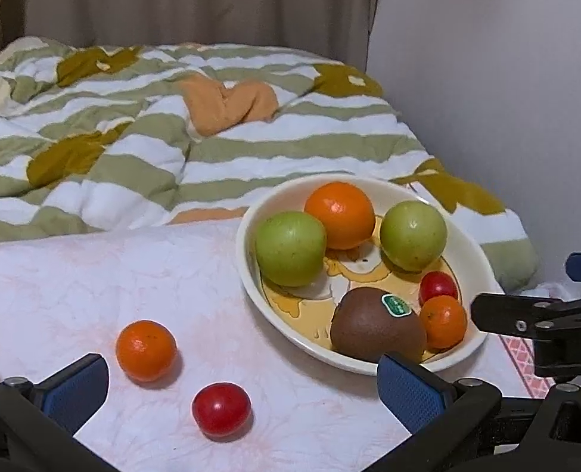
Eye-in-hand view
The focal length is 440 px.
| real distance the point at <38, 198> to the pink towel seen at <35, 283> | 41.8 cm |
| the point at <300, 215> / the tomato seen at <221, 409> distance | 14.2 cm |
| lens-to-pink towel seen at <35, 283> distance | 29.5 cm |
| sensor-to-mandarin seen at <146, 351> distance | 24.2 cm |
